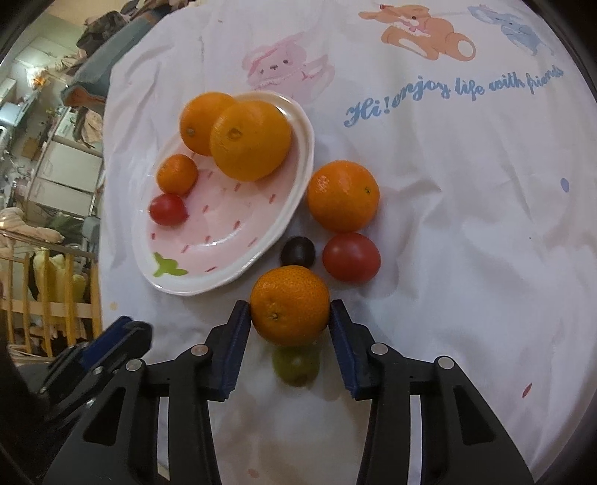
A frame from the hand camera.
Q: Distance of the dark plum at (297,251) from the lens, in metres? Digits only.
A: 0.140
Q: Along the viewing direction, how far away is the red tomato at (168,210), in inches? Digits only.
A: 7.5
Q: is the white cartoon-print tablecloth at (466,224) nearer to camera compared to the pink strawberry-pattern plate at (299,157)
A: yes
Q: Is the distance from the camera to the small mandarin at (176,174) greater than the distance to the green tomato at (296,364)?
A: yes
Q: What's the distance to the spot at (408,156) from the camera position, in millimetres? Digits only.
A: 122
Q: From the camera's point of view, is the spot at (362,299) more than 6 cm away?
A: yes
